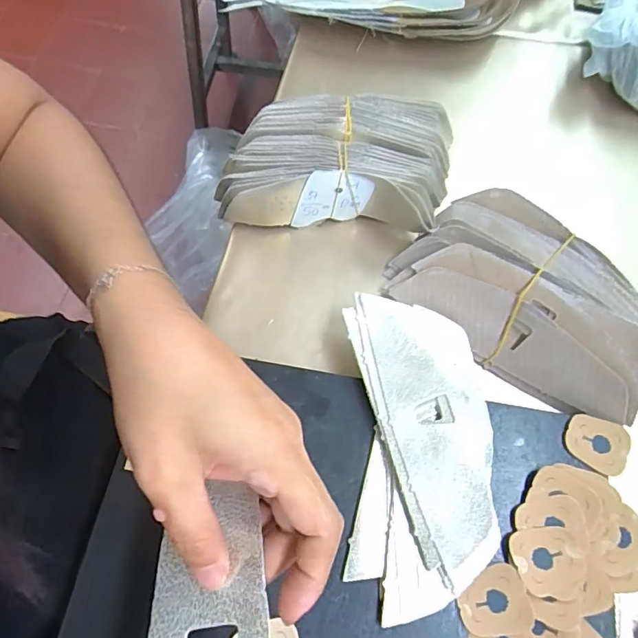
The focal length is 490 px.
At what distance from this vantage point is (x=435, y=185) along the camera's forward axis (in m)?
0.389

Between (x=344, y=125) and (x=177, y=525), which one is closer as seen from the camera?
(x=177, y=525)

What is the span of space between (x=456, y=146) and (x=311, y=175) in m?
0.191

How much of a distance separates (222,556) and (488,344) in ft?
0.755

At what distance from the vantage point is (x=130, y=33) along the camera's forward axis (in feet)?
4.936

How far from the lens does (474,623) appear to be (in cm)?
26.9

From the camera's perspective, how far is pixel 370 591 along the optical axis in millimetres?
278

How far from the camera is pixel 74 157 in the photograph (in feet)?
0.896

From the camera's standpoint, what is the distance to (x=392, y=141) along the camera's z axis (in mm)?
377

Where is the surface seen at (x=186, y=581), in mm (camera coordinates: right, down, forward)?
(-57, 112, 208)

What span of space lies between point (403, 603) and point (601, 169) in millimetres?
411

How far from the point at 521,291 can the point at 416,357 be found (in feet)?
0.277

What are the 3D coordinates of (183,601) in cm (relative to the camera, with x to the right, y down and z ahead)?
(-5.7, 11.9, 20.5)

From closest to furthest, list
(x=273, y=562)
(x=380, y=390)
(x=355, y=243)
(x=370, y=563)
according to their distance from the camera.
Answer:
(x=273, y=562) < (x=370, y=563) < (x=380, y=390) < (x=355, y=243)

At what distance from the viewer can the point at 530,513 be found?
29.0 cm

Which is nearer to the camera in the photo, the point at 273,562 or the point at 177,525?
the point at 177,525

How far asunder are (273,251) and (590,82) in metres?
0.347

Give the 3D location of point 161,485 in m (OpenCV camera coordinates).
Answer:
(-0.058, 0.061, 0.178)

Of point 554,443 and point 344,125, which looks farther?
point 344,125

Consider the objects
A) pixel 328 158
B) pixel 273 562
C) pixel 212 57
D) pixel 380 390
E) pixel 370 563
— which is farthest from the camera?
pixel 212 57

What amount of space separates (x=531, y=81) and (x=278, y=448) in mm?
456

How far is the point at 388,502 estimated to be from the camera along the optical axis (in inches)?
11.59

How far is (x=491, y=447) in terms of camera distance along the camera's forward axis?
0.300 metres
